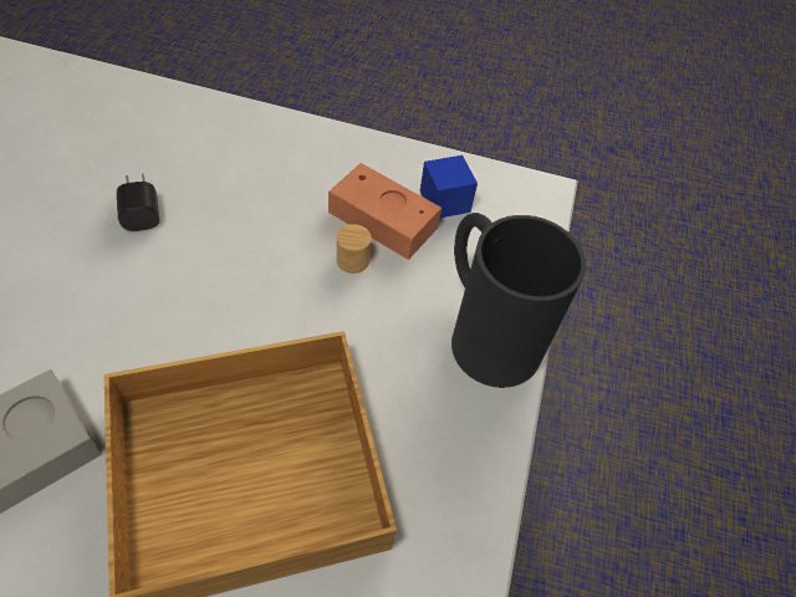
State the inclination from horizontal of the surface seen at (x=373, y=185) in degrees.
0 deg
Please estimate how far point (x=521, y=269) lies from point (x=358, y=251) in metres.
0.125 m
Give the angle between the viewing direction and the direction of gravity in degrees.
36 deg
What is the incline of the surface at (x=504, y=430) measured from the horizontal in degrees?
0 deg
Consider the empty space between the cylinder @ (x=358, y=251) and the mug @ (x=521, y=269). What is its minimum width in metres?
0.066 m
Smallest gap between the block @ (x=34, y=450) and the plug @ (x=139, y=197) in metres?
0.140 m
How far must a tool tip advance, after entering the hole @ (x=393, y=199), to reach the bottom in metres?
0.003 m
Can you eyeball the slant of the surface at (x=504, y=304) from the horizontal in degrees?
90 deg
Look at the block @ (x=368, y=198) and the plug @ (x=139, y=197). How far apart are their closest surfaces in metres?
0.137 m
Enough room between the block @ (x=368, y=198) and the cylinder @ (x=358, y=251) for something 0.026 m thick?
no
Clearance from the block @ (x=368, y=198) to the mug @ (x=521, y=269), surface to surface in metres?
0.041 m
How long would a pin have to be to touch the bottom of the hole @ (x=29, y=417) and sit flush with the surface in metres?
0.003 m
